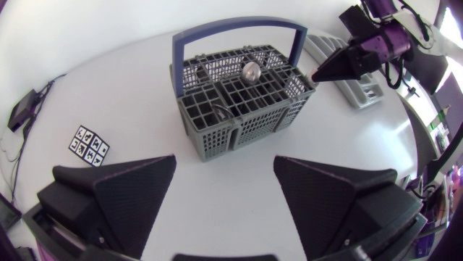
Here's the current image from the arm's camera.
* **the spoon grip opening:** 1.3 inches
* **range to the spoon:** 9.1 inches
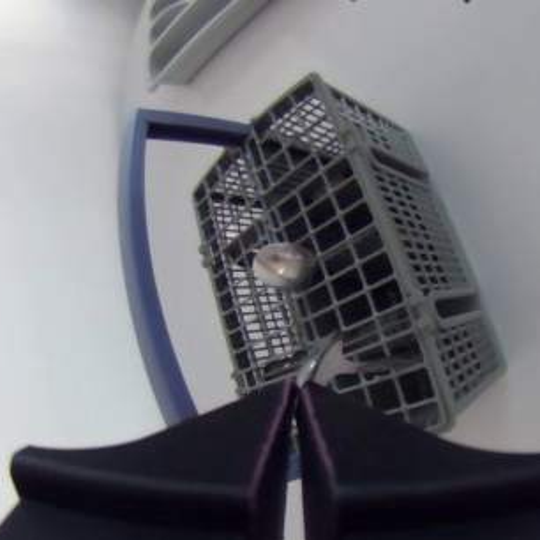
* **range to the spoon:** 8.4 inches
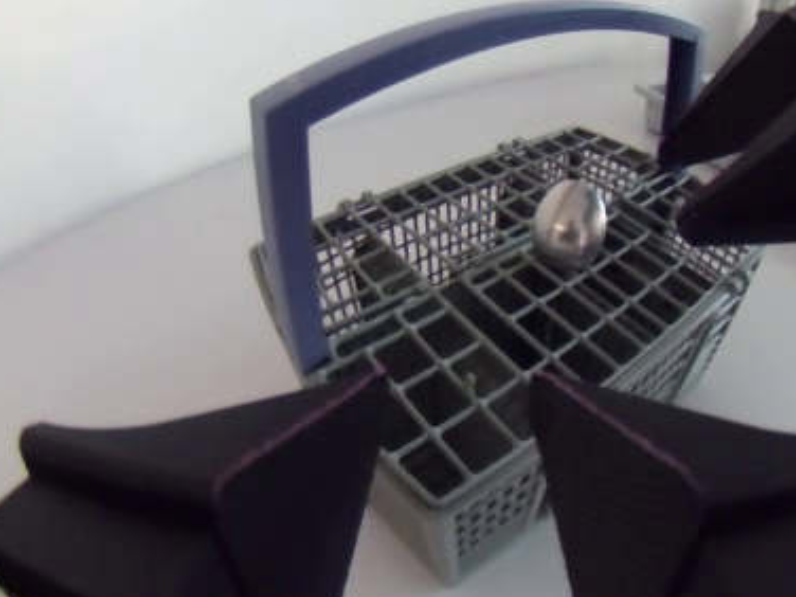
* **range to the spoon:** 7.1 inches
